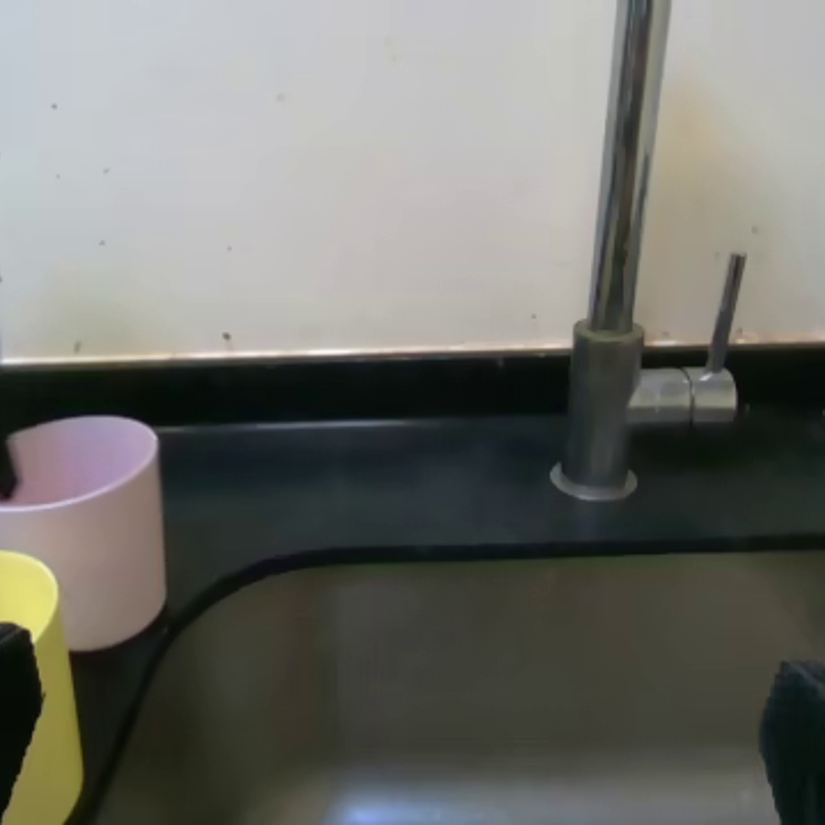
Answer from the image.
Working right-to-left across the frame, which of the pink cup and the tap gets handled last, the tap or the pink cup? Answer: the pink cup
Starting your eye at the tap in the image and moving it to the pink cup, does your gaze move right or left? Answer: left
